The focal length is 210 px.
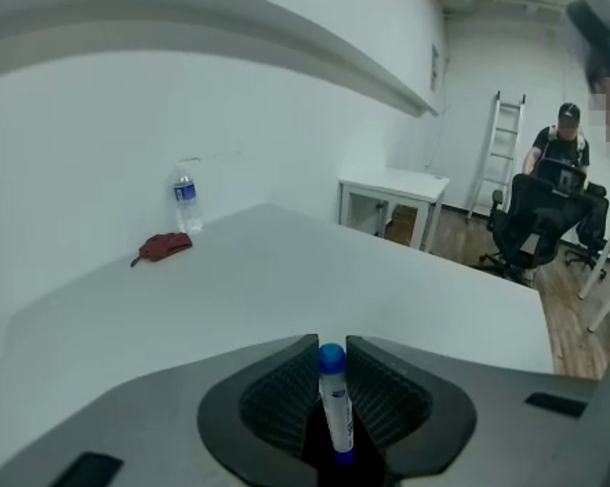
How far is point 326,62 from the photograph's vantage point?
2.443 ft

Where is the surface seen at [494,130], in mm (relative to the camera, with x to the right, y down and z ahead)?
(2327, -1414, 1770)

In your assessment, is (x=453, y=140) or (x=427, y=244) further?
(x=453, y=140)

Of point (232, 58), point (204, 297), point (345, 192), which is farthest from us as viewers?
point (345, 192)

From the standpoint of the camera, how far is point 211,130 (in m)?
0.555

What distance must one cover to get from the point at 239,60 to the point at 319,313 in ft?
2.452

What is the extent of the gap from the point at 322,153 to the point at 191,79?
646mm

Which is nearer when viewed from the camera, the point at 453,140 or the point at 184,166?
the point at 184,166

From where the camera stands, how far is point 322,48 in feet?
2.227

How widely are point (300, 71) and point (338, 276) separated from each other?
800 mm

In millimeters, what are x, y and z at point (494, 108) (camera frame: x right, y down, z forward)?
(2337, -1704, 1691)

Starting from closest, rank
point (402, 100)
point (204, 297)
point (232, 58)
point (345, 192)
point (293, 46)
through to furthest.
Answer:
point (204, 297)
point (232, 58)
point (293, 46)
point (345, 192)
point (402, 100)

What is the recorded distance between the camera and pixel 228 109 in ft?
1.844

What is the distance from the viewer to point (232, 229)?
612 millimetres

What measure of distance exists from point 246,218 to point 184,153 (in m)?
0.274

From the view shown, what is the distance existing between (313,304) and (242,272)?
176mm

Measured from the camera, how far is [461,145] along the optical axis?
7.109ft

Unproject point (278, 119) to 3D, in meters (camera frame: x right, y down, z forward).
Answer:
(-0.107, -0.463, 0.705)

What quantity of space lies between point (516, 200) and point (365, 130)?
0.959 metres

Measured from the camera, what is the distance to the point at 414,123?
178.5 cm

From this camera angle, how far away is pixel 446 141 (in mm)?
2279

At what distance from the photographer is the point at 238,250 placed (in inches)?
20.09

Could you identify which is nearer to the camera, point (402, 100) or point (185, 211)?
point (185, 211)
